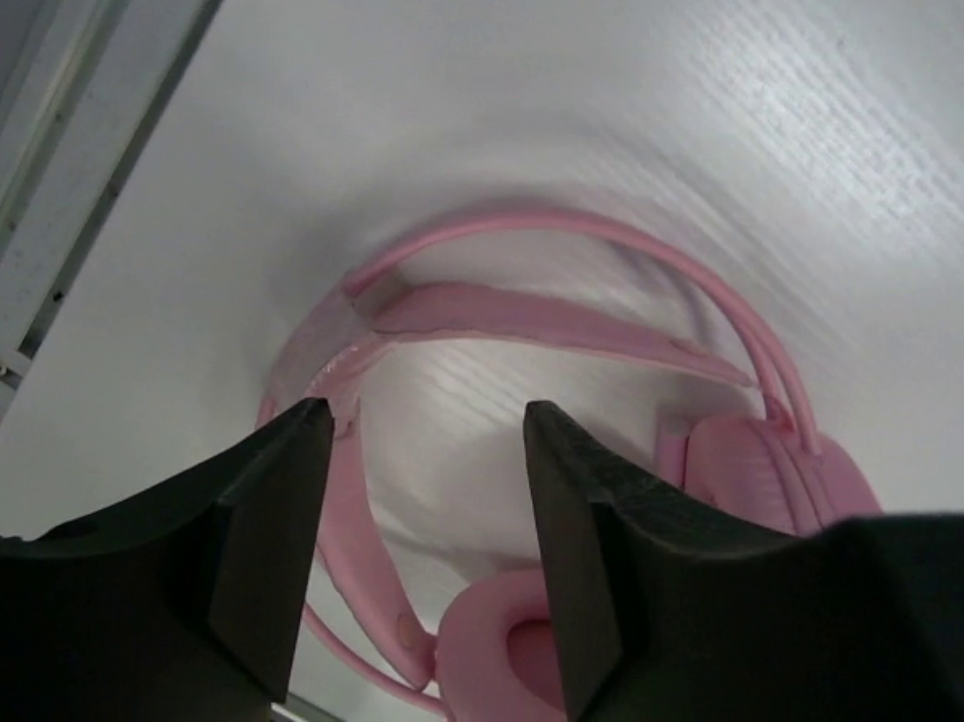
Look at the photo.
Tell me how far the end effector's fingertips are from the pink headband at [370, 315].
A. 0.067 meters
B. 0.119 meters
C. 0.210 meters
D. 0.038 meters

A

